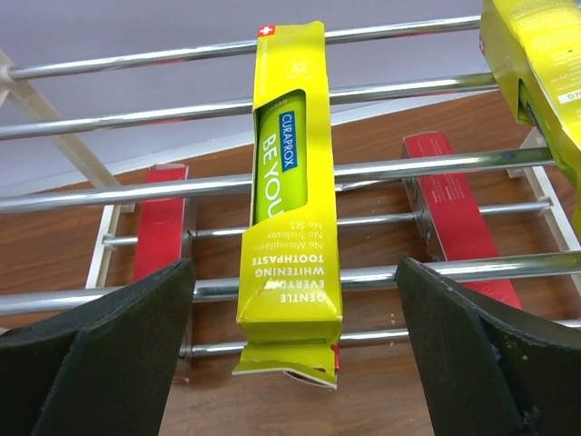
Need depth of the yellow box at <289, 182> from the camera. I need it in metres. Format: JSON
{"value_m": 0.147}
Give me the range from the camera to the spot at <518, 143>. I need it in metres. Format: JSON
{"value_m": 0.416}
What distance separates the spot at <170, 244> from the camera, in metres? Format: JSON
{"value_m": 0.302}
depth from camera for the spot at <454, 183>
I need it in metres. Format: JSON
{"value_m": 0.306}
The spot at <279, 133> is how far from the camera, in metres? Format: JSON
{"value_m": 0.160}
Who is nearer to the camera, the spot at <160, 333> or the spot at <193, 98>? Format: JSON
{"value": "spot at <160, 333>"}
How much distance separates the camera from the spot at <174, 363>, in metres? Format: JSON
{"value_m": 0.127}
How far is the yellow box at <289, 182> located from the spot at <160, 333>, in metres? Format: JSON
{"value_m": 0.074}
